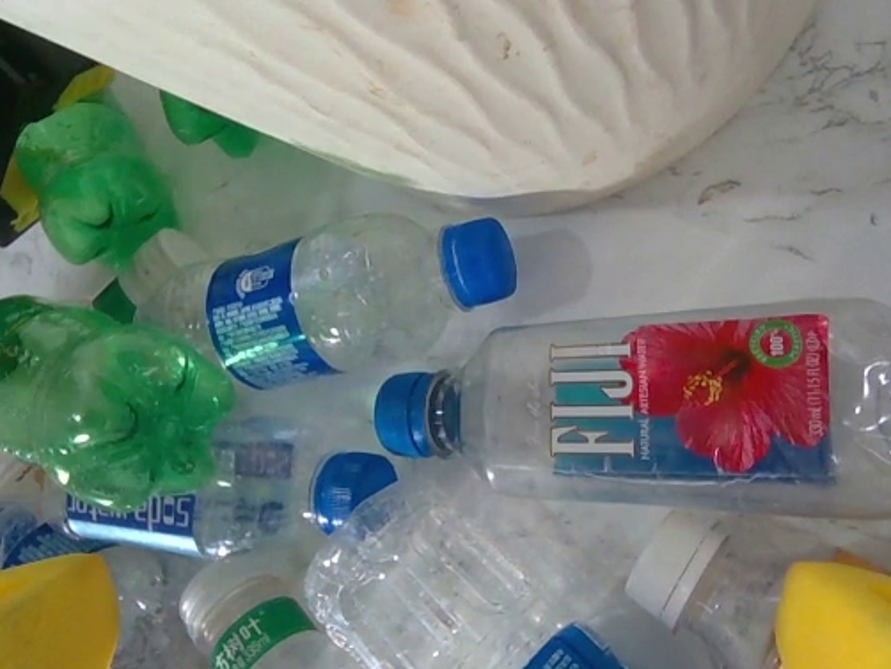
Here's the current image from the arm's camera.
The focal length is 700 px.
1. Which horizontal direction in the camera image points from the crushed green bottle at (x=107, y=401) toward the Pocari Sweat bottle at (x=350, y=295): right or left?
right
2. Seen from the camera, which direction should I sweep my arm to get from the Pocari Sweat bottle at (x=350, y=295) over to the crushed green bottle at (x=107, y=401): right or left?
left
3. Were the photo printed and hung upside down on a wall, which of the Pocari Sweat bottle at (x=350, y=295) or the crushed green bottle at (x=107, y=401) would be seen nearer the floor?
the Pocari Sweat bottle
